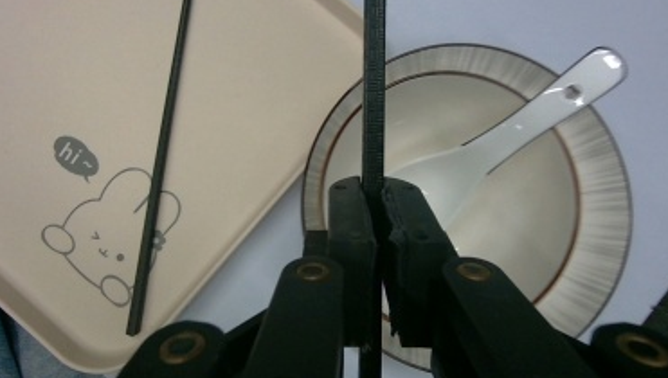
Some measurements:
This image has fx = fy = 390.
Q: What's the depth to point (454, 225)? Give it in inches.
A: 8.7
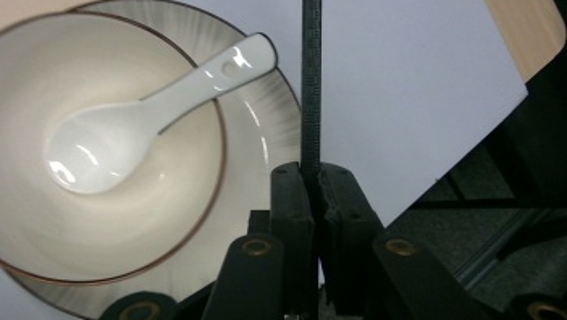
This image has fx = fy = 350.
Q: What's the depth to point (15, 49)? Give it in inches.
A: 5.8
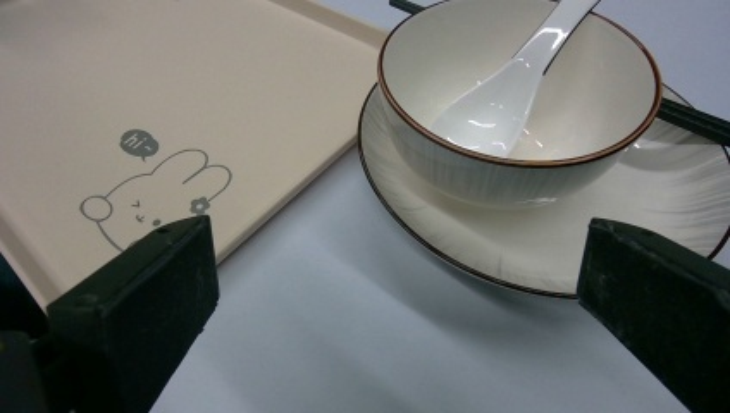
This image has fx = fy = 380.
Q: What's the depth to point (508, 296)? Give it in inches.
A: 6.9
